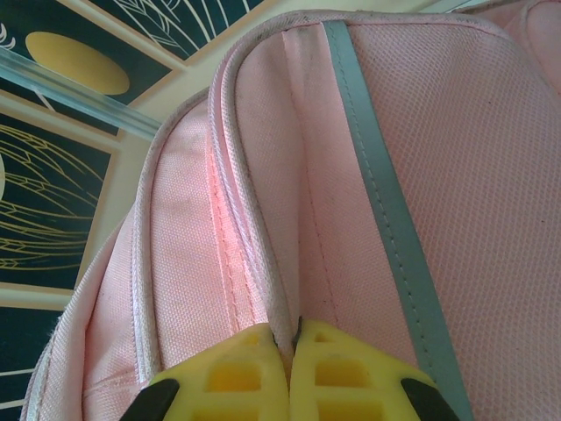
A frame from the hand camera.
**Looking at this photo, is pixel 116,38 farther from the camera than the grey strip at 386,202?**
yes

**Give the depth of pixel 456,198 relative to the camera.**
0.123 meters

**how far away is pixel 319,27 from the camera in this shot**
0.139 meters

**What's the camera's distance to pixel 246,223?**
0.094 meters

